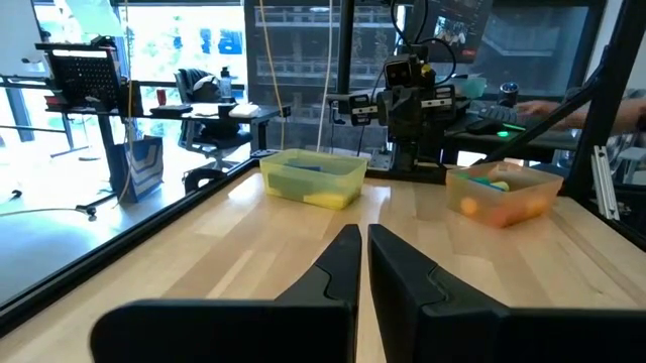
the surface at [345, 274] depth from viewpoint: 7cm.
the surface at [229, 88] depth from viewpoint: 281cm.
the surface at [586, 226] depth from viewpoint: 55cm.
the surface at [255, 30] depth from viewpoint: 337cm.
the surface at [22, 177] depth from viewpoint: 306cm.
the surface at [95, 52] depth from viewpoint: 205cm.
